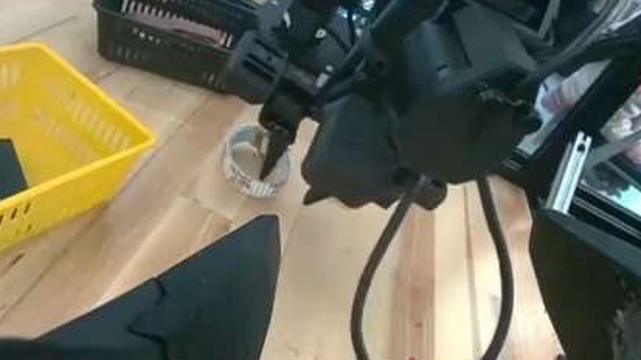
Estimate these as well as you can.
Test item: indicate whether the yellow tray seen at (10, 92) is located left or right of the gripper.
left
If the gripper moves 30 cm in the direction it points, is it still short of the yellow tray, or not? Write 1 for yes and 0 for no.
0
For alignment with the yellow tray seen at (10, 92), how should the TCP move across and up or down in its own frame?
left 24.6 cm / down 2.4 cm
